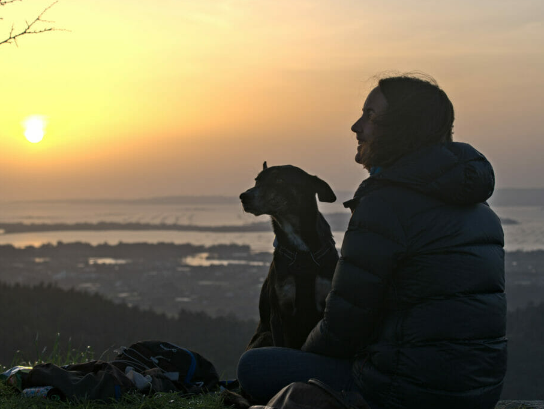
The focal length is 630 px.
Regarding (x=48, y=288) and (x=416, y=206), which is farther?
(x=48, y=288)

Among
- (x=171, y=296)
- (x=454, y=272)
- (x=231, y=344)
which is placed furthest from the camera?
(x=171, y=296)

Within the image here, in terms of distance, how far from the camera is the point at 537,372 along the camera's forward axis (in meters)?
18.9

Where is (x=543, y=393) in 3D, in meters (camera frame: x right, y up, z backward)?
(7.38, -5.12, -17.03)

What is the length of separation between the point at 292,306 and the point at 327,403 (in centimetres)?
189

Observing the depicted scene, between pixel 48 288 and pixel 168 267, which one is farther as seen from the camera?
pixel 168 267

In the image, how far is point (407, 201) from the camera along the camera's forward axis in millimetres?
3164

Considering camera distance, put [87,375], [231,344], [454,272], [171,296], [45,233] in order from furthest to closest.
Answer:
[45,233] → [171,296] → [231,344] → [87,375] → [454,272]

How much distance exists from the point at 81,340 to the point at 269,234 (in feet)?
136

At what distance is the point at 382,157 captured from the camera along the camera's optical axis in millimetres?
3517

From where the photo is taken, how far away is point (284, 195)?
18.3ft

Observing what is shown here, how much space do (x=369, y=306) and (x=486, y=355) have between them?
66 centimetres

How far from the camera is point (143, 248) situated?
49184mm

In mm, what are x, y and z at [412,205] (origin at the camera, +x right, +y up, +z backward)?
(706, -5, -3152)

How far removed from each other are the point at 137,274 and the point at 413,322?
129 feet

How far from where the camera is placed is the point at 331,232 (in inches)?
214

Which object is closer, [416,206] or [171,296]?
[416,206]

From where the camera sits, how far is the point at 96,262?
44.6 m

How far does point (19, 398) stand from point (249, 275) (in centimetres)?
3441

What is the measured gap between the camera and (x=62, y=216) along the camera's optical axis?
79.3m

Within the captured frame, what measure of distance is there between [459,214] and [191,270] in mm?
39250

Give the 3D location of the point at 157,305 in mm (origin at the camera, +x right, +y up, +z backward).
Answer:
(-6046, -5335, -33158)

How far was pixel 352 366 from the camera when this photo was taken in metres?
3.51
